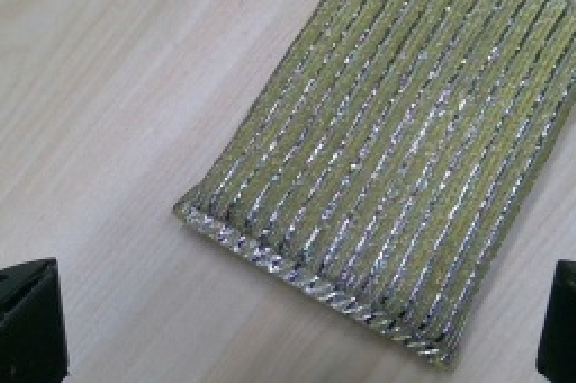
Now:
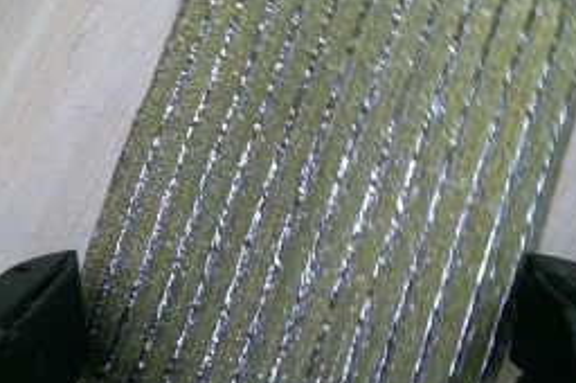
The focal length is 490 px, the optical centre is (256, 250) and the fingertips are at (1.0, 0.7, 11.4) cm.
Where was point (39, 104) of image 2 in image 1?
[217, 27]
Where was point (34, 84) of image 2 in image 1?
[216, 14]
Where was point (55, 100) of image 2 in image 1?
[229, 26]
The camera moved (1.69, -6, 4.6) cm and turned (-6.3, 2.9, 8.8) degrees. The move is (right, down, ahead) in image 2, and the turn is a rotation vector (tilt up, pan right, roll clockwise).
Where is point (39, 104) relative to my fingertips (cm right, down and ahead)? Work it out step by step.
Match in image 1: (217, 27)
Lens distortion: small
Corrected for the turn = (217, 27) rotated by (6.3, -2.9, -8.8) degrees = (149, -32)
Parallax in y = -32 - 104 = -136 px
Pixels from centre = -32 - 250 = -282 px
Depth = (focal length · move down - pixels from centre · move ahead) / parallax = (490 · (-6) - (-282) · 4.6) / (-136) = (-2940 - (-1297.2)) / (-136) = -1642.8 / (-136) = 12.1 cm
Right of the camera = (x - centre x) · depth / focal length = (39 - 256) · 12.1 / 490 = -5.4 cm
Down from the camera = (y - centre y) · depth / focal length = (104 - 250) · 12.1 / 490 = -3.6 cm
Offset = (right, down, depth) - fingertips = (-5.4, -3.6, 12.1) - (1.0, 0.7, 11.4) = (-6.4, -4.3, 0.7) cm
Between the fingers? no
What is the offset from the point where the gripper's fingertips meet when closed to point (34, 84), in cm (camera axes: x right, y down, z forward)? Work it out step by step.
Match in image 1: (216, 14)
Lens distortion: small
Corrected for the turn = (216, 14) rotated by (6.3, -2.9, -8.8) degrees = (145, -47)
Parallax in y = -47 - 84 = -131 px
Pixels from centre = -47 - 250 = -297 px
Depth = (focal length · move down - pixels from centre · move ahead) / parallax = (490 · (-6) - (-297) · 4.6) / (-131) = (-2940 - (-1366.2)) / (-131) = -1573.8 / (-131) = 12.0 cm
Right of the camera = (x - centre x) · depth / focal length = (34 - 256) · 12.0 / 490 = -5.4 cm
Down from the camera = (y - centre y) · depth / focal length = (84 - 250) · 12.0 / 490 = -4.1 cm
Offset = (right, down, depth) - fingertips = (-5.4, -4.1, 12.0) - (1.0, 0.7, 11.4) = (-6.4, -4.8, 0.6) cm
Between the fingers? no
